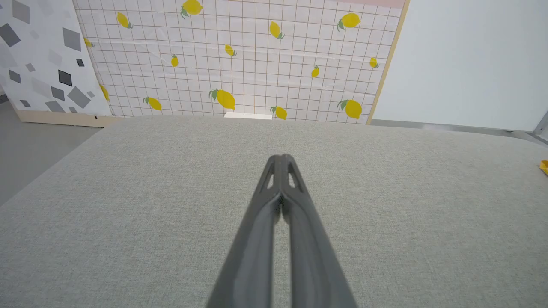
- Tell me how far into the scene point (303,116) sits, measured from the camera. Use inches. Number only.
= 38.9
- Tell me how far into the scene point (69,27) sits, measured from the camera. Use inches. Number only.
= 30.8
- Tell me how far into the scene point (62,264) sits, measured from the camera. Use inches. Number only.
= 7.4
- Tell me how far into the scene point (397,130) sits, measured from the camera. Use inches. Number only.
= 18.2
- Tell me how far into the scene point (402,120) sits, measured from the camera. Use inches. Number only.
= 46.6
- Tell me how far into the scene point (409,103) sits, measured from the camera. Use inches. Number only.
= 44.4
